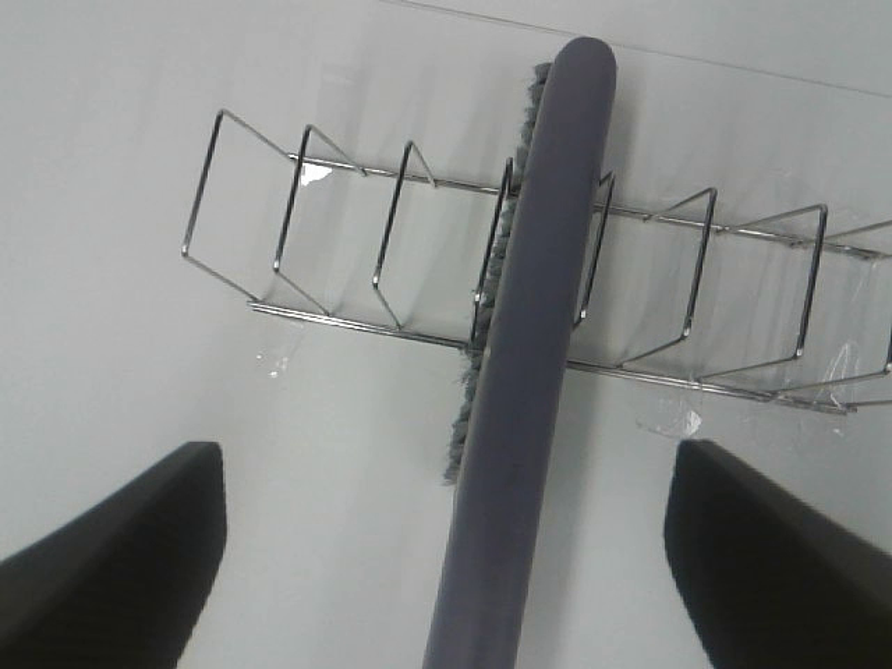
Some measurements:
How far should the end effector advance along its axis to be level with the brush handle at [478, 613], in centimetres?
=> 8 centimetres
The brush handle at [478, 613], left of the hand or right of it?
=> right
